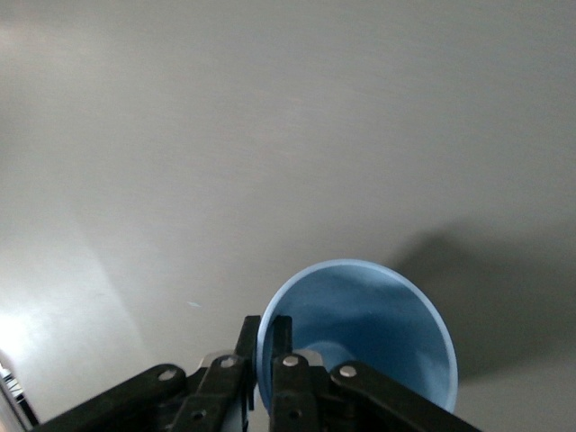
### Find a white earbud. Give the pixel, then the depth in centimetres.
There isn't a white earbud in this view.

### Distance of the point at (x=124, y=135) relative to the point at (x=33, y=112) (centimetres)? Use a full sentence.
The 3D distance between the point at (x=33, y=112) and the point at (x=124, y=135) comes to 16.7 cm.

